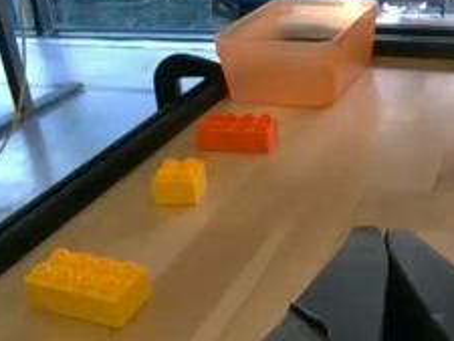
**Question:** If the photo is cropped starting at the lower edge, would the orange block seen at (233,132) be removed before the yellow block seen at (85,287)?
**Answer:** no

**Question:** In a horizontally flipped copy of this photo, is the yellow block seen at (85,287) to the left or right of the orange block seen at (233,132)?
**Answer:** right

**Question:** Rotate this picture by 180°. Which side is the orange block seen at (233,132) on relative to the yellow block seen at (85,287), left or right?
**Answer:** left

**Question:** With y measured upward from the image's bottom edge, which of the orange block seen at (233,132) or the yellow block seen at (85,287) comes first when sorting by y descending?
**Answer:** the orange block

